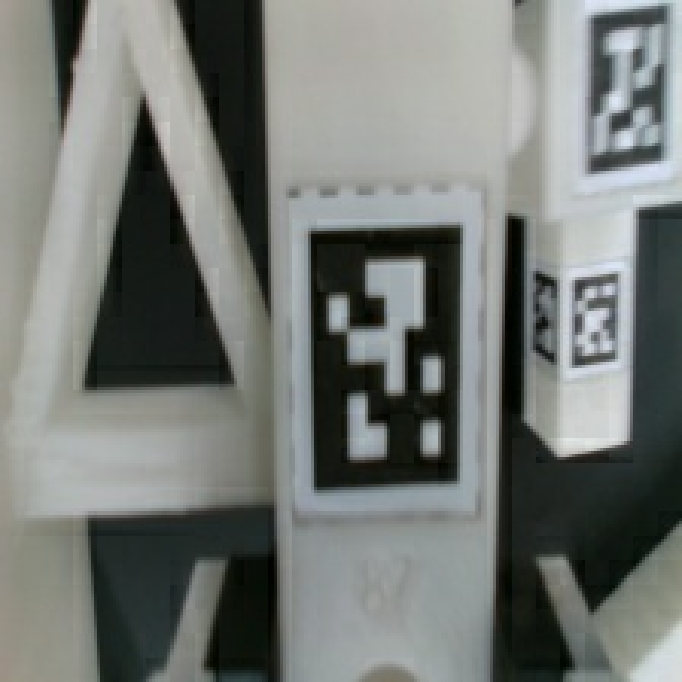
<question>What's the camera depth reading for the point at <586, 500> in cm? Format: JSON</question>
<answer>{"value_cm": 22.9}</answer>
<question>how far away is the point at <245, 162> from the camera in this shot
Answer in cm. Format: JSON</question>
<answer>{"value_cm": 20.5}</answer>
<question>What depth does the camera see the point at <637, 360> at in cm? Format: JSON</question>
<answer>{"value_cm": 22.2}</answer>
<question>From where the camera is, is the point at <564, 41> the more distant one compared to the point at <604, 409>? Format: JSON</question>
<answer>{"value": false}</answer>
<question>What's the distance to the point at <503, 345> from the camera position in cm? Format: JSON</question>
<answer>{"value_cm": 22.0}</answer>
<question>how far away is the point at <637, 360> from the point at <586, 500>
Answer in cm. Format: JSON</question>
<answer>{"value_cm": 4.3}</answer>
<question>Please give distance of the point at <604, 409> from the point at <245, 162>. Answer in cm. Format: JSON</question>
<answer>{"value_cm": 15.7}</answer>
